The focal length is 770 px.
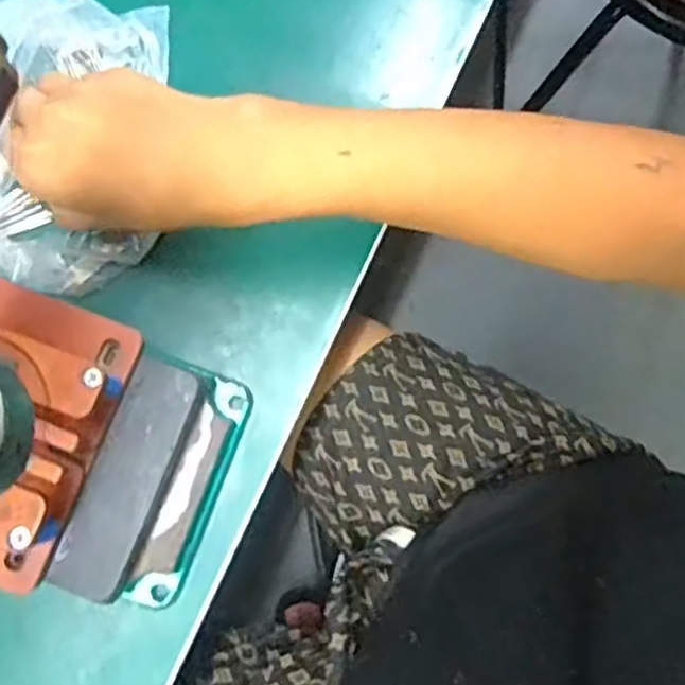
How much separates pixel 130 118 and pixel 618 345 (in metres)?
0.914

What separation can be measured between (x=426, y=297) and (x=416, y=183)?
31.63 inches

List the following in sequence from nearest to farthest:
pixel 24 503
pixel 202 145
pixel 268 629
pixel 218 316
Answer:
pixel 24 503 < pixel 202 145 < pixel 218 316 < pixel 268 629

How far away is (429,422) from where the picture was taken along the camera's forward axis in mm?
568

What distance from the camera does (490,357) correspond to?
45.22 inches

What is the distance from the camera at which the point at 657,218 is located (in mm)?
331

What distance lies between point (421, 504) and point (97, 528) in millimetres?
283

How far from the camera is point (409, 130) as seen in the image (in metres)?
0.333

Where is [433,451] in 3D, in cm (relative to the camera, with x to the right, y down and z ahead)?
(6.3, 7.4, 55.8)

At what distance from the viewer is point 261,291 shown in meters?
0.409

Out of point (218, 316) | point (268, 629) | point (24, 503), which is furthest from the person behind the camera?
point (268, 629)

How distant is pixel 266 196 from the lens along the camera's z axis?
1.069 feet

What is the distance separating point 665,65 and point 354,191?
102.8cm

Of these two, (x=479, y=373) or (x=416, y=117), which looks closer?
(x=416, y=117)

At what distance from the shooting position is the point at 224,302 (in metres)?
0.406

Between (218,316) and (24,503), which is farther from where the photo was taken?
(218,316)

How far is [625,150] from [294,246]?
17.1 cm

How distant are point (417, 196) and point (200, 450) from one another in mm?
155

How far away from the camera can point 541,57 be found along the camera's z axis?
1422 mm

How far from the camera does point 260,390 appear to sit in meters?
0.400

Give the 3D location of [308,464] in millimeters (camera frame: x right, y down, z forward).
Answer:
(-27, 90, 595)

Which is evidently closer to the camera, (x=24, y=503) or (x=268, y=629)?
(x=24, y=503)

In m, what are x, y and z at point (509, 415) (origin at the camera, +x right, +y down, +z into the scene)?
(0.122, 0.051, 0.582)
